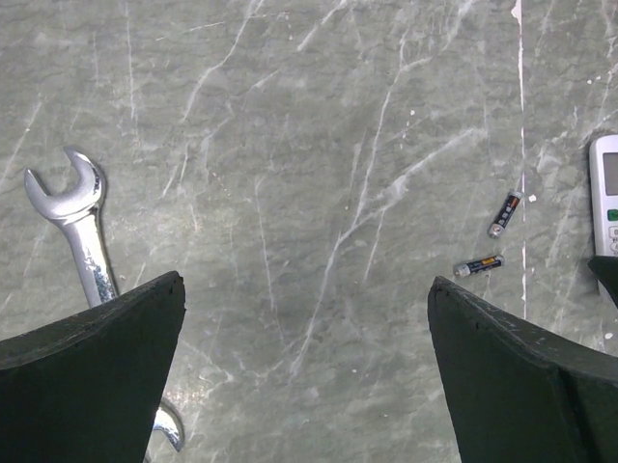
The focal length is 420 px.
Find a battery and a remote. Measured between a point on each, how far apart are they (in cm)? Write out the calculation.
Battery: at (509, 206), depth ≈ 34.1 cm
Remote: at (617, 158), depth ≈ 35.1 cm
Offset across the image ≈ 10.6 cm
Depth offset = 35.1 - 34.1 = 1.0 cm
Total distance = √(offset across the image² + depth offset²) = √(10.6² + 1.0²) = 10.6 cm
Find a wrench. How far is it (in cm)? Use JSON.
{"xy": [69, 209], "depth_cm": 27.9}
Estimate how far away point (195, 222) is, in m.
0.301
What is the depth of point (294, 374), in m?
0.312
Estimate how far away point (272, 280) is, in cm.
31.0
